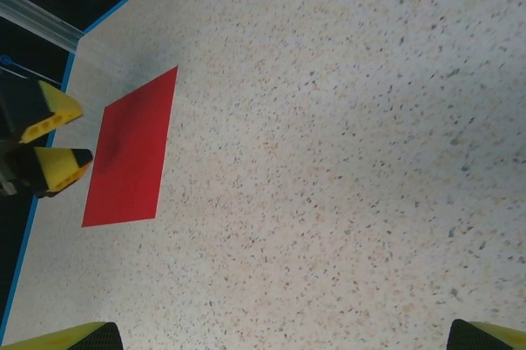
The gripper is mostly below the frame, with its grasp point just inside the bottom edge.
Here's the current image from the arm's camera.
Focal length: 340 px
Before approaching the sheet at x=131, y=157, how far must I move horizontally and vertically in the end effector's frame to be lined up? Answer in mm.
The gripper should go 195 mm left and 57 mm down.
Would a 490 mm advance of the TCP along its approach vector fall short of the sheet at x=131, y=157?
No.
